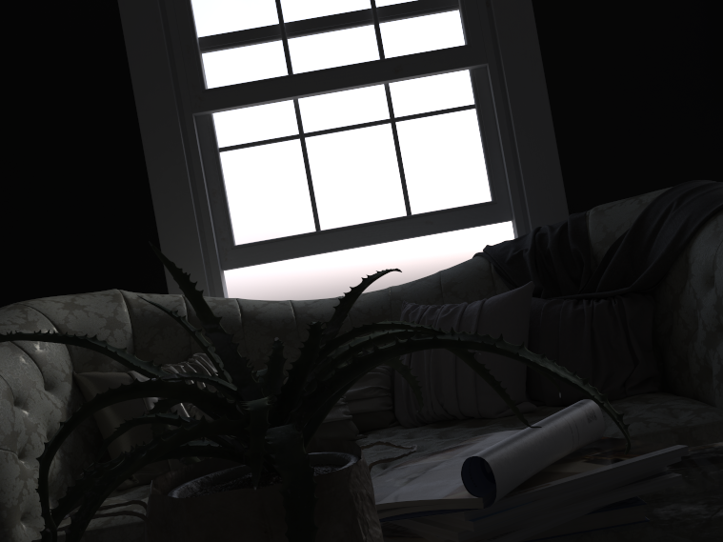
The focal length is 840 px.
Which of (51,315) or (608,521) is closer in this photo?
(608,521)

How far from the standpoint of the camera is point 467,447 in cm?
114

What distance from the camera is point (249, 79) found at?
3922mm

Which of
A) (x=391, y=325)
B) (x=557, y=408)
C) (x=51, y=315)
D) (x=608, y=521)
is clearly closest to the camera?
(x=391, y=325)

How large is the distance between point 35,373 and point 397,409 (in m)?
1.23

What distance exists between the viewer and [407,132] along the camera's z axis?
3951 mm

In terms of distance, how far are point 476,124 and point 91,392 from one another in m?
2.10

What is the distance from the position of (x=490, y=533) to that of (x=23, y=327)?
230 centimetres

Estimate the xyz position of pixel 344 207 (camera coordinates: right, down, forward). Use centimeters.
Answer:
(-8, -29, 394)

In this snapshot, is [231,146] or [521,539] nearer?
[521,539]

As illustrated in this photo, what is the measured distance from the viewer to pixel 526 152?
383 cm

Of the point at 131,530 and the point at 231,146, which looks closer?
the point at 131,530

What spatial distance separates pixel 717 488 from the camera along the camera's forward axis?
1.09 meters

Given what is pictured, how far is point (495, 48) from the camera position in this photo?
3896 millimetres

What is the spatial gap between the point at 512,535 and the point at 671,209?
218 centimetres

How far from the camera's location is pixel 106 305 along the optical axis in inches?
125

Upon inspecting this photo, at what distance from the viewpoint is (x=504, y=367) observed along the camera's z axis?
9.24ft

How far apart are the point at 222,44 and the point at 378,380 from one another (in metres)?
1.81

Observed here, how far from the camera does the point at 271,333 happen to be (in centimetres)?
326

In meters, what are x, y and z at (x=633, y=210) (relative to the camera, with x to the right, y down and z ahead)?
(0.98, -0.22, 3.03)

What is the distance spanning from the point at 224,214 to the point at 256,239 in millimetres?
185

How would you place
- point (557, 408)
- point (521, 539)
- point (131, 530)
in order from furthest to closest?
point (557, 408), point (131, 530), point (521, 539)

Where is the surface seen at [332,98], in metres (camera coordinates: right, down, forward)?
(-0.13, -0.80, 3.97)
